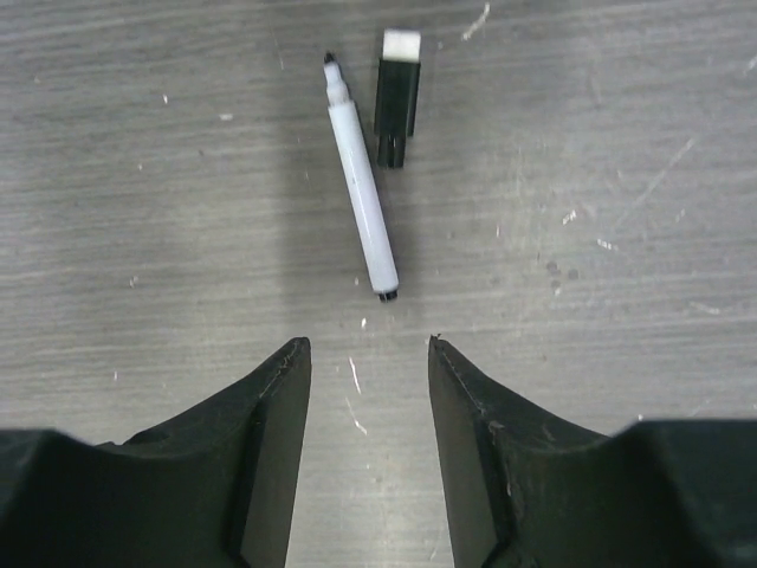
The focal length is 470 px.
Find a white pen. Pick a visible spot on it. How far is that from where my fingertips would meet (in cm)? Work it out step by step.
Where the fingertips would meet: at (365, 345), depth ~ 14.9 cm
White pen: at (345, 123), depth ~ 15.2 cm
Forward = object depth - fingertip depth = 15.2 - 14.9 = 0.3 cm
Right of the fingertips ~ -0.6 cm
Down from the fingertips ~ -7.2 cm
Straight-line distance = sqrt(forward**2 + right**2 + down**2) = sqrt(0.3**2 + (-0.6)**2 + (-7.2)**2) = 7.2 cm
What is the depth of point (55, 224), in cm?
17.8
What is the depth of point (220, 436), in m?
0.072
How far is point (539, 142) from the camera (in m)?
0.158
